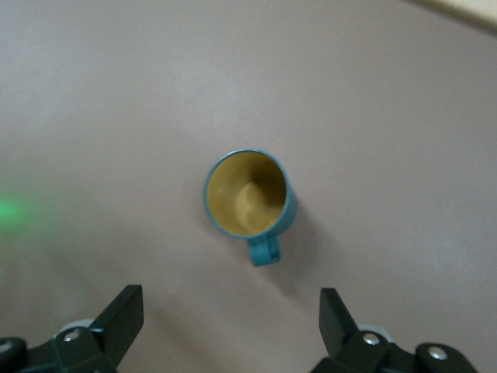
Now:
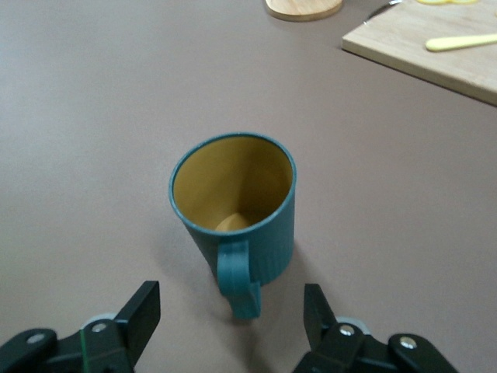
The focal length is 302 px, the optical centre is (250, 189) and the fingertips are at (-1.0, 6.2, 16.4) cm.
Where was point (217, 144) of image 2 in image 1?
[229, 159]
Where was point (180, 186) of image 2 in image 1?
[210, 198]
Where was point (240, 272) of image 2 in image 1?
[262, 256]
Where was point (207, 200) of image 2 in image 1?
[226, 188]
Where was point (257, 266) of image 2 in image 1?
[273, 238]
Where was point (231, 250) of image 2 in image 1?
[254, 243]
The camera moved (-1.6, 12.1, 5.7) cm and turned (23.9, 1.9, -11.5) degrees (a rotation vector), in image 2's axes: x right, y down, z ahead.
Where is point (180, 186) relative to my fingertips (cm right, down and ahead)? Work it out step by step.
In image 1: (210, 198)
Lens distortion: small
Without the rotation = (210, 198) rotated by (-23.9, -1.9, 11.5) degrees = (180, 322)
Parallax in y = 322 - 186 = 136 px
Pixels from centre = 322 - 189 = 133 px
Depth = (focal length * move down - pixels from centre * move ahead) / parallax = (302 * 12.1 - 133 * 5.7) / 136 = (3654.2 - 758.1) / 136 = 2896.1 / 136 = 21.3 cm
Right of the camera = (x - centre x) * depth / focal length = (180 - 250) * 21.3 / 302 = -4.9 cm
Down from the camera = (y - centre y) * depth / focal length = (186 - 189) * 21.3 / 302 = -0.2 cm
From the fingertips = (right, down, depth) - fingertips = (-4.9, -0.2, 21.3) - (-1.0, 6.2, 16.4) = (-3.9, -6.4, 4.9) cm
Would the fingertips close on that exact spot? no
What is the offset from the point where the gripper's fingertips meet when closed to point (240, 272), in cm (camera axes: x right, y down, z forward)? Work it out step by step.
In image 1: (262, 256)
Lens distortion: small
Without the rotation = (262, 256) rotated by (-23.9, -1.9, 11.5) degrees = (222, 411)
Parallax in y = 411 - 272 = 139 px
Pixels from centre = 411 - 189 = 222 px
Depth = (focal length * move down - pixels from centre * move ahead) / parallax = (302 * 12.1 - 222 * 5.7) / 139 = (3654.2 - 1265.4) / 139 = 2388.8 / 139 = 17.2 cm
Right of the camera = (x - centre x) * depth / focal length = (240 - 250) * 17.2 / 302 = -0.6 cm
Down from the camera = (y - centre y) * depth / focal length = (272 - 189) * 17.2 / 302 = 4.7 cm
From the fingertips = (right, down, depth) - fingertips = (-0.6, 4.7, 17.2) - (-1.0, 6.2, 16.4) = (0.4, -1.5, 0.8) cm
Would the fingertips close on that exact spot? maybe
